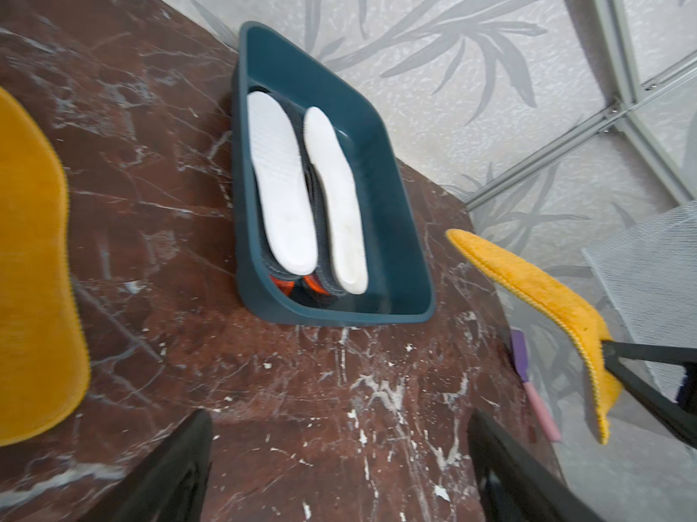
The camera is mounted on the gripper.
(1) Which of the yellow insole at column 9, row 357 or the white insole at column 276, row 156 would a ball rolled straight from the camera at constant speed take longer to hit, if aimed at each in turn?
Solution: The white insole
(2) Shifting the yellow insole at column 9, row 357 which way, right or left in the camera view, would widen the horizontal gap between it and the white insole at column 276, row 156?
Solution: Left
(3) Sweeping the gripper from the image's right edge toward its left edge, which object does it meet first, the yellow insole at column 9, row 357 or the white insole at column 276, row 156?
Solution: The white insole
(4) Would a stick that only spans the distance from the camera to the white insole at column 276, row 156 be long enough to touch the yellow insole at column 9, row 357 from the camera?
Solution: Yes
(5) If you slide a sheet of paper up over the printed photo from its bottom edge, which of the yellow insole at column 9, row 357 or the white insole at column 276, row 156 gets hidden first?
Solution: The yellow insole
